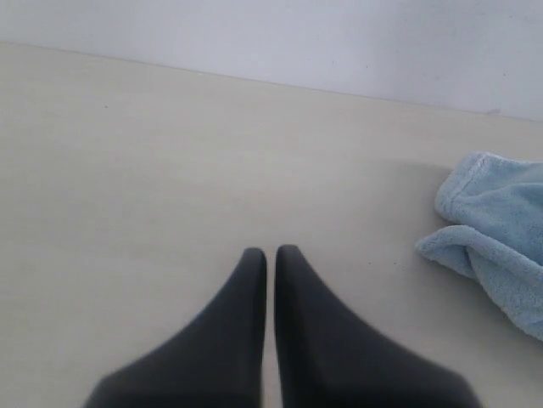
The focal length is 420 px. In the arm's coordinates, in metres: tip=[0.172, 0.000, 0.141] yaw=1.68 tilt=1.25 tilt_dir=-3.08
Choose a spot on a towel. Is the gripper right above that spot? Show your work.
Towel: at (484, 250)
Spot straight below the gripper: below the image
Gap right in the image ≈ 0.183 m
Gap up in the image ≈ 0.150 m
Image right, in the arm's axes = (cos(yaw), sin(yaw)) = (cos(1.68), sin(1.68)) = (-0.109, 0.994)
Image up, in the arm's axes = (-sin(yaw), cos(yaw)) = (-0.994, -0.109)
Move = gap right · image right + gap up · image up = 0.183 · (-0.109, 0.994) + 0.150 · (-0.994, -0.109) = (-0.169, 0.166) m
New position = tip + move = (0.172, 0.000) + (-0.169, 0.166) = (0.003, 0.166) m
Distance to move = √((-0.169)² + 0.166²) = 0.237 m
Lined up (within 0.02 m)? 0.237 ≥ 0.02, so no
